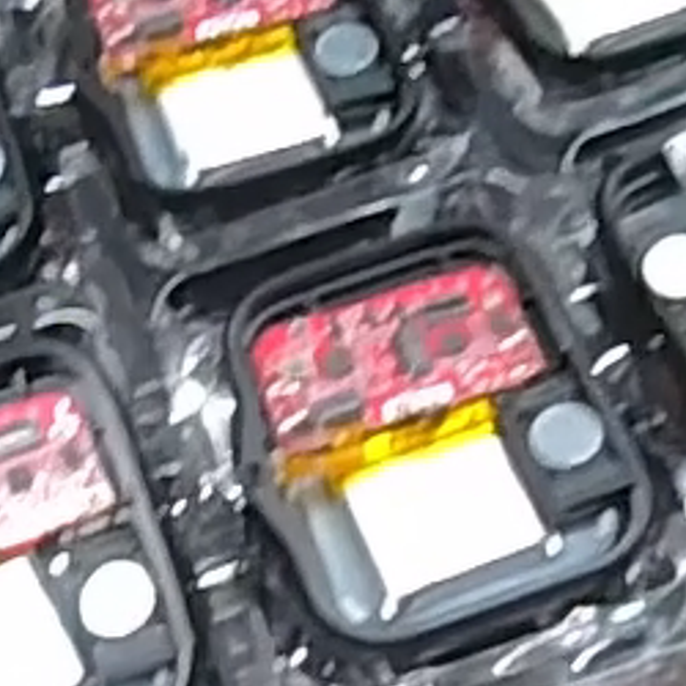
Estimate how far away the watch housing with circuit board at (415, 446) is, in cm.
16.7
